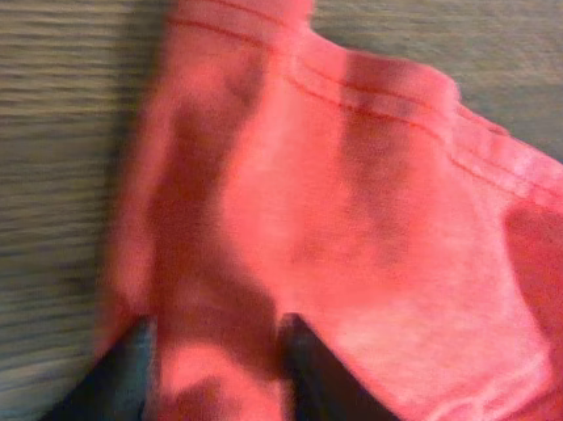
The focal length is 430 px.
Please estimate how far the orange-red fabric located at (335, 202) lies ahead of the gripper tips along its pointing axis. ~1.2 inches
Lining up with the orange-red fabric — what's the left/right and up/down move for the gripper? Right: 1.2 inches, then up: 0.7 inches
